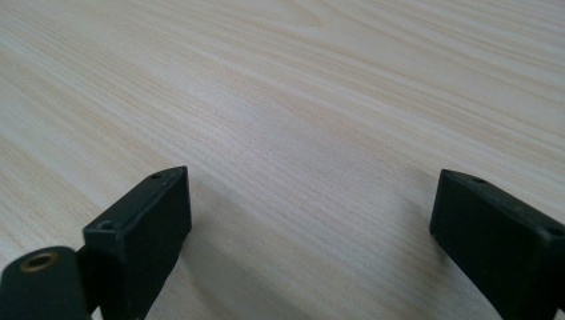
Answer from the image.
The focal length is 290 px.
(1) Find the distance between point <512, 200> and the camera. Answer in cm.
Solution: Roughly 6.5 cm from the viewpoint.
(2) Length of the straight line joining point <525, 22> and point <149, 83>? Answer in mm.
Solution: ~195 mm
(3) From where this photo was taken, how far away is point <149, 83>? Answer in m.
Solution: Depth: 0.133 m.
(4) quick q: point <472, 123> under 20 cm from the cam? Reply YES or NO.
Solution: YES
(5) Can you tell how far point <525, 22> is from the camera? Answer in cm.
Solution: 15.3 cm.
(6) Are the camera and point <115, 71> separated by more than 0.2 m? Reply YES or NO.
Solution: NO
